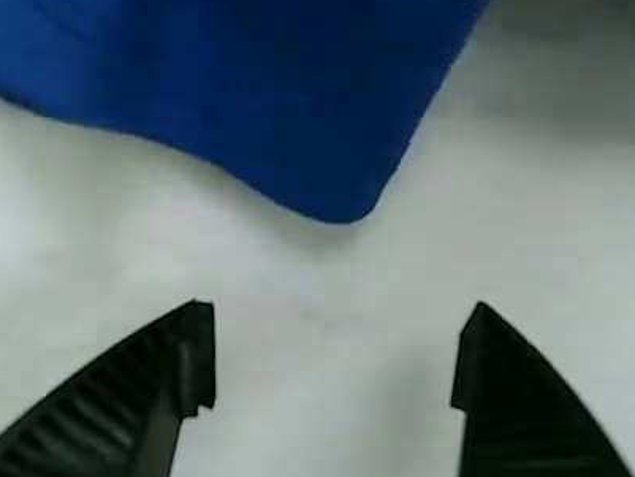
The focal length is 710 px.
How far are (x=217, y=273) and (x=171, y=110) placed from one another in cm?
3.6

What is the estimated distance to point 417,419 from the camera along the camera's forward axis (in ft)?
0.55

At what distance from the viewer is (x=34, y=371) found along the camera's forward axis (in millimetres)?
160

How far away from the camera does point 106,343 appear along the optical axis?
158mm

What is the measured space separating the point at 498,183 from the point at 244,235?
0.173 ft

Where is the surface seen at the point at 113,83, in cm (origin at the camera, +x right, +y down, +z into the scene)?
(-4.1, -3.1, 13.9)

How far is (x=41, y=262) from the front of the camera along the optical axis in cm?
15.1

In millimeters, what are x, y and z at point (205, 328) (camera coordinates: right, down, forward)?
(-20, 16, 126)

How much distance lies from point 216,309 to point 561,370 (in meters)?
0.08

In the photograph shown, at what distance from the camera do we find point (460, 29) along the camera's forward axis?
0.418 ft

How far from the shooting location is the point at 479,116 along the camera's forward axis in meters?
0.14

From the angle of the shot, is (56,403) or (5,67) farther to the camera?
(5,67)

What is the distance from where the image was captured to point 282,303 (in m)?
0.16

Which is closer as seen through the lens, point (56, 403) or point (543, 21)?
point (56, 403)

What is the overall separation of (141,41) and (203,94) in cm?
1.6

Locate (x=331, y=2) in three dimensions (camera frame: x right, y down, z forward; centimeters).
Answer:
(0.3, -4.3, 13.1)

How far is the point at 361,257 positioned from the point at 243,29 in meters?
0.05

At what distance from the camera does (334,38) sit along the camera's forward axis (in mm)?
135

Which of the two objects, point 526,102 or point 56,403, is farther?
point 526,102

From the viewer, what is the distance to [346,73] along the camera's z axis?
138 mm

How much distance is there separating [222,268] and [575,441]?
8.1 centimetres
